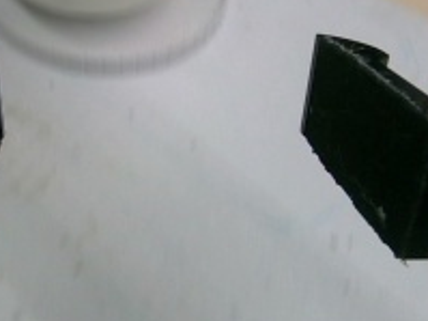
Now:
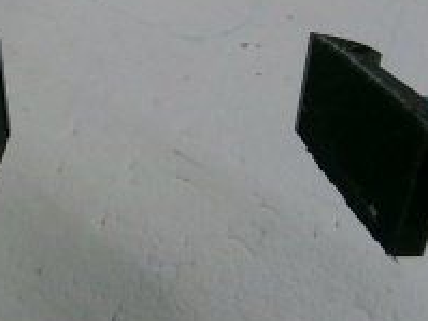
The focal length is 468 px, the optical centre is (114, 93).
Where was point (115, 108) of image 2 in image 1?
[192, 319]
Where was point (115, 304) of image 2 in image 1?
out of view
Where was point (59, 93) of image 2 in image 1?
[136, 289]
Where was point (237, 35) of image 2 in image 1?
[329, 227]
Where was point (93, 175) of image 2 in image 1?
out of view
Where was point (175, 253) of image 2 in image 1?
out of view
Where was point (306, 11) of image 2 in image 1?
hidden
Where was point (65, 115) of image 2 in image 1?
out of view
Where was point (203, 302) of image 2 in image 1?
out of view
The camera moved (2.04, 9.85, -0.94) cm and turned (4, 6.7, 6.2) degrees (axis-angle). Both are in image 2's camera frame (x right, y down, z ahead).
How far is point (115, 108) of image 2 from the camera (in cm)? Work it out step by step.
In image 1: (192, 319)
Lens distortion: small
Corrected for the turn = (192, 319) rotated by (-4, -6.7, -6.2) degrees = (165, 350)
Shift in y = 350 - 108 = 242 px
Pixels from centre = 350 - 93 = 257 px
Depth = (focal length * move down - pixels from centre * move ahead) / shift = (468 * 9.85 - 257 * (-0.94)) / 242 = (4609.8 - (-241.58)) / 242 = 4851.38 / 242 = 20.0 cm
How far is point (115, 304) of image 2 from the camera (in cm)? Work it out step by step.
In image 1: out of view, so can't triangulate
Estimated depth ≈ 14.7 cm
